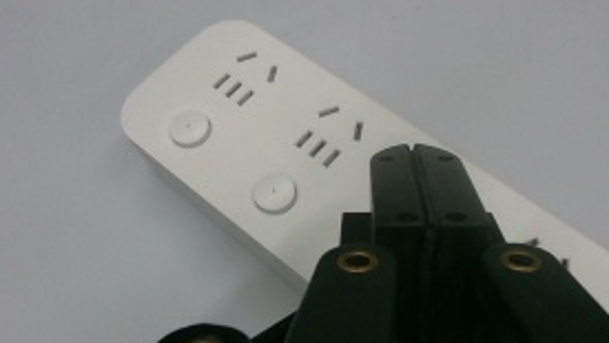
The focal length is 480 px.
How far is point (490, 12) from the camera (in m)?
0.234
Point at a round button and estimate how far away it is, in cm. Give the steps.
Position in the image: (277, 191)
Endpoints: (253, 193), (295, 193)
Apparent span = 295 − 253 = 42 px
True span ≈ 1.4 cm
Distance from the camera = focal length × true span / apparent span = 480 × 1.4 / 42 = 16.0 cm
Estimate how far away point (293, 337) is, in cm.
6.2
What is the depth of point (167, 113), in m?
0.176
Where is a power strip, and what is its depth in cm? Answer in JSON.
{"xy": [264, 133], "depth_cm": 17.2}
